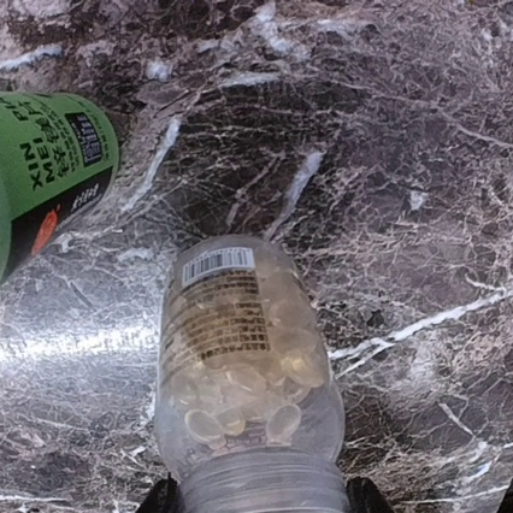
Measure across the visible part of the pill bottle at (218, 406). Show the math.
Physical span ~ 4.6 cm
Endpoints: (155, 419), (334, 384)
Apparent span = sqrt((334 - 155)**2 + (419 - 384)**2) = 182 px
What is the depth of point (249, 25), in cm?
12.5
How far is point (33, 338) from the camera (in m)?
0.17
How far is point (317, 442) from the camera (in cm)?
8.7
